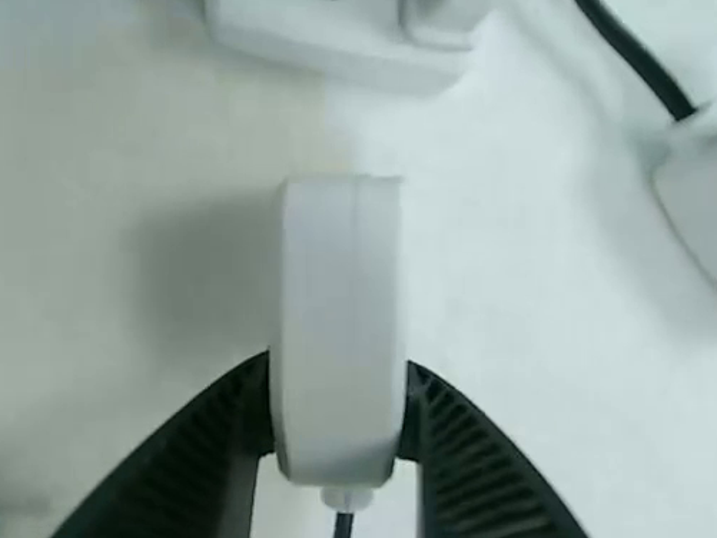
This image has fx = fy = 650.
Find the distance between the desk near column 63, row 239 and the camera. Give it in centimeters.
12.5 centimeters
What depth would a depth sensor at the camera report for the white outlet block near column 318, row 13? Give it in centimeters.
12.3 centimeters
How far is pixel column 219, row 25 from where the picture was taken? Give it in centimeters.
12.3 centimeters
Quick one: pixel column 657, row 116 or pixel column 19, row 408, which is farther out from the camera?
pixel column 657, row 116
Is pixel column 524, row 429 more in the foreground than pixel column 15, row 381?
no
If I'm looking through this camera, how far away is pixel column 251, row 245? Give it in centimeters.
13.1 centimeters
